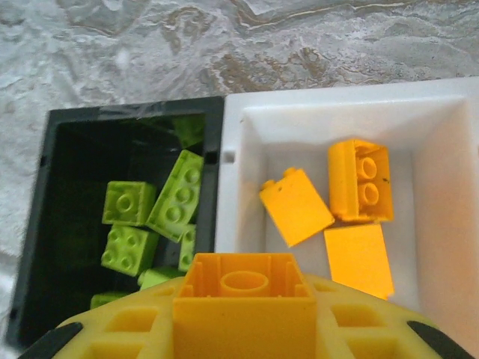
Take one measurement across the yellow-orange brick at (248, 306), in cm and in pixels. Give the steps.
True size ≈ 3.1 cm
Edges: (173, 306), (315, 306)
Size in the image = 315 - 173 = 142 px
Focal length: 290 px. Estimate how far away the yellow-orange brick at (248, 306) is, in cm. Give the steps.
Distance = focal length × true size / size in the image = 290 × 3.1 / 142 = 6.3 cm
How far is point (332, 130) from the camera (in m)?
0.17
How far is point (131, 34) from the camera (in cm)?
28.6
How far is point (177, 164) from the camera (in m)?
0.22
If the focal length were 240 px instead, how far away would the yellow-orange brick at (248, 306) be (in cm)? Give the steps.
Distance = focal length × true size / size in the image = 240 × 3.1 / 142 = 5.2 cm
